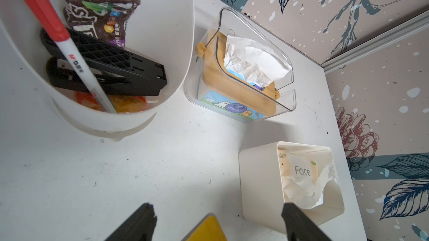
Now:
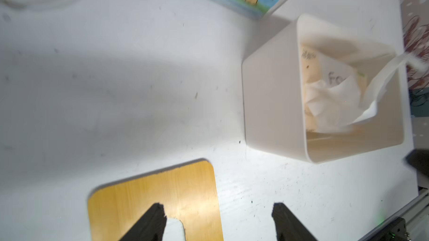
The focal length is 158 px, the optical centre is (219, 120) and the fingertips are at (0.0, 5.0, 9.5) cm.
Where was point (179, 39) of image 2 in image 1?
[200, 141]
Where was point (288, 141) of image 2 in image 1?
[272, 218]
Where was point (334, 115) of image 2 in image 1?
[300, 199]
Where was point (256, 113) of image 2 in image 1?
[251, 194]
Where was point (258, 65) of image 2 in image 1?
[252, 160]
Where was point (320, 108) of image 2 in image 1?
[292, 193]
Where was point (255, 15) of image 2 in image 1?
[246, 120]
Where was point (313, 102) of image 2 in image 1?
[288, 188]
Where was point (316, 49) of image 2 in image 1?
[286, 150]
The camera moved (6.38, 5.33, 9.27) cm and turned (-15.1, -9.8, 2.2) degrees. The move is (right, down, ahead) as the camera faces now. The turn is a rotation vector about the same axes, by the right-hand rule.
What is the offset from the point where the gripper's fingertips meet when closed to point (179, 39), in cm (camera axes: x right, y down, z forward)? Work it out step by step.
Match in image 1: (200, 141)
Lens distortion: small, but non-square pixels can throw off triangulation
Estimated depth ≈ 19.2 cm
Right of the camera ≈ -4.9 cm
Down from the camera ≈ -9.2 cm
Offset = (right, down, depth) - fingertips = (-4.9, -9.2, 19.2) - (0.0, 5.0, 9.5) = (-4.9, -14.2, 9.7) cm
Would closing now pinch that exact spot? no
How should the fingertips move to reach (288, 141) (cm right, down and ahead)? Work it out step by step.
Match in image 1: (272, 218)
Lens distortion: small, but non-square pixels can throw off triangulation
Estimated depth ≈ 15.1 cm
Right of the camera = (x - centre x) · depth / focal length = (288 - 219) · 15.1 / 158 = 6.6 cm
Down from the camera = (y - centre y) · depth / focal length = (141 - 120) · 15.1 / 158 = 2.0 cm
Offset = (right, down, depth) - fingertips = (6.6, 2.0, 15.1) - (0.0, 5.0, 9.5) = (6.6, -3.0, 5.6) cm
Would closing now pinch that exact spot? no
